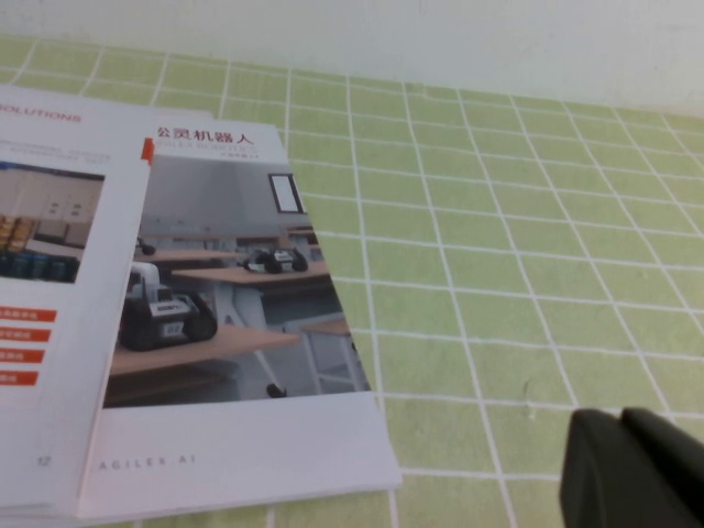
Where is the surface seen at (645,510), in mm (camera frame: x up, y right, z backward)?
(-29, 36, -83)

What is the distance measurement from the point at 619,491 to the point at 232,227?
1.126 feet

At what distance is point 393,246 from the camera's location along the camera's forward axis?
421 mm

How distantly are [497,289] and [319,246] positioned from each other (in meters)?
0.112

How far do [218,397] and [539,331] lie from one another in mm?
186

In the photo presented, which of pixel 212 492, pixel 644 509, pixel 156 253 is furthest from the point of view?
pixel 156 253

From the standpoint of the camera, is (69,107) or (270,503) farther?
(69,107)

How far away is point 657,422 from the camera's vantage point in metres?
0.108

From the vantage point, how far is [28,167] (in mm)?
412

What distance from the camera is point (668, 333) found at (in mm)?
409

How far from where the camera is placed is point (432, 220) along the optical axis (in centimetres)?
45.2

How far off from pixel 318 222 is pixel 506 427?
7.01 inches

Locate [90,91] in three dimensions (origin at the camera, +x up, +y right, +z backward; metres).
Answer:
(0.141, -0.196, -0.507)

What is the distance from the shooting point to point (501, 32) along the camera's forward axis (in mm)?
601

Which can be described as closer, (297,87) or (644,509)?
(644,509)

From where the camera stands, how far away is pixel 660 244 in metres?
0.484

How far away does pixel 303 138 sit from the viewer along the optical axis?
19.97 inches

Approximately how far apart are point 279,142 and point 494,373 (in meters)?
0.243

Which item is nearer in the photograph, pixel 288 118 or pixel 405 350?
pixel 405 350

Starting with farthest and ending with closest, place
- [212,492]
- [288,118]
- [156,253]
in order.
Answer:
[288,118], [156,253], [212,492]

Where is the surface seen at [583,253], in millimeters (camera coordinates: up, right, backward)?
(17, 158, -455)

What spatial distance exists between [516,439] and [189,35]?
17.13 inches

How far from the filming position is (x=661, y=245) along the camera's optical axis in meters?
0.483
